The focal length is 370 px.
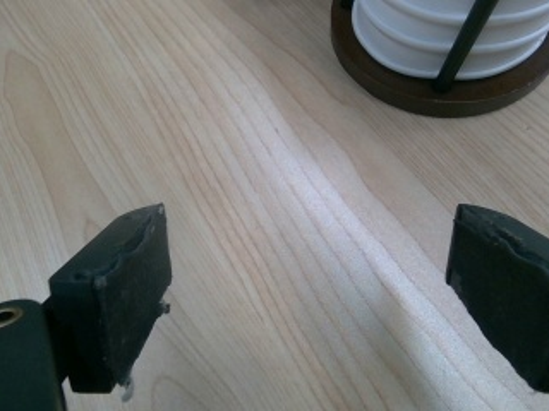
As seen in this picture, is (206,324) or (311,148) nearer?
(206,324)

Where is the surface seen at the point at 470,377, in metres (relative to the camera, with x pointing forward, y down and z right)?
(0.126, 0.059, 0.067)

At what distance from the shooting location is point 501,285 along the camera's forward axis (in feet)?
0.250

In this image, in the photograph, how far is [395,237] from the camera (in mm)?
148

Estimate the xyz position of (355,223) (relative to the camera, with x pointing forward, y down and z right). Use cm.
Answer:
(15.2, 0.7, 3.3)

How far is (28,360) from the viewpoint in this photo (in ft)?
0.177

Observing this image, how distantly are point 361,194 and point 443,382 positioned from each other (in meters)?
0.075

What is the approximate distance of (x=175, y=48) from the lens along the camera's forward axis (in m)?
0.201

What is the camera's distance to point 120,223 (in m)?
0.086

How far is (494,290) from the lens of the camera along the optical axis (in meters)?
0.078

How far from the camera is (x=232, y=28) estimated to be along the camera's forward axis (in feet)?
0.661

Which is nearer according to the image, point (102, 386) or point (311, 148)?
point (102, 386)

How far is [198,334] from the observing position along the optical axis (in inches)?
5.59

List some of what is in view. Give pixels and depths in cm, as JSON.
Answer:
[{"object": "dark holder", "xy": [446, 91], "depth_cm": 15.7}]

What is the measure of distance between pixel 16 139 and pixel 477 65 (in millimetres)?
218

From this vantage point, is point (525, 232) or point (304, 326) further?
point (304, 326)

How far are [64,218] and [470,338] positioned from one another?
0.173 meters

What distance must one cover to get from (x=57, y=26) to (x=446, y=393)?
0.268 metres
